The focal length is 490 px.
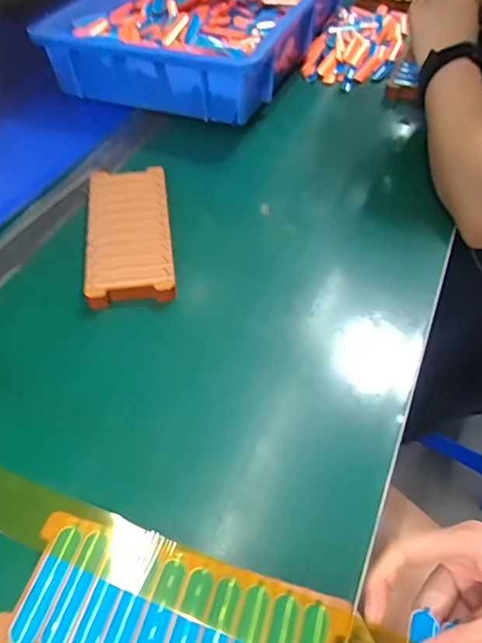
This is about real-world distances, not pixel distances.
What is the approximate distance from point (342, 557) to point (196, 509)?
0.295 feet

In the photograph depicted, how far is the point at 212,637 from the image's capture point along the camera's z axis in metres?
0.24

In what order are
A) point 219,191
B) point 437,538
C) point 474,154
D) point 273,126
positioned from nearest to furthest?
point 437,538 → point 474,154 → point 219,191 → point 273,126

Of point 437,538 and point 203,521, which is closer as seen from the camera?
point 437,538

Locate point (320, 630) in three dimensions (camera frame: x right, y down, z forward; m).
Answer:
(0.040, 0.157, 0.241)

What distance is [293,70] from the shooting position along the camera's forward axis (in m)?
0.70

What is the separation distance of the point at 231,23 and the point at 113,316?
0.49 m

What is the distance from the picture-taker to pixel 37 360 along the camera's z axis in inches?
14.80

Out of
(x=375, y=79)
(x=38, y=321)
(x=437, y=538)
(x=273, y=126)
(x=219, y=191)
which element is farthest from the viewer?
(x=375, y=79)

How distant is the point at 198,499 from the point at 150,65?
487 mm

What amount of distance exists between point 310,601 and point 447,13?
65.3cm

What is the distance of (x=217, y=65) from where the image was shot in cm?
53.4

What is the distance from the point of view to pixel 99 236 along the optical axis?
1.465ft

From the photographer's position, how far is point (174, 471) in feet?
1.02

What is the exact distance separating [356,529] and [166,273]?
0.809ft

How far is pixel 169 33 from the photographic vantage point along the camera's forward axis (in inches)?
25.27

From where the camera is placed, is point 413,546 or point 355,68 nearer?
point 413,546

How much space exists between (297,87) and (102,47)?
0.25 m

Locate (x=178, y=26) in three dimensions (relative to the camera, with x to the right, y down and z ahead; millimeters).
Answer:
(-79, -361, 640)

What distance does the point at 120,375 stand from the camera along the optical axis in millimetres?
371

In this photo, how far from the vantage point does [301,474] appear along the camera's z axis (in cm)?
32.1

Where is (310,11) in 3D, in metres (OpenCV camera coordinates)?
(0.091, -0.409, 0.695)
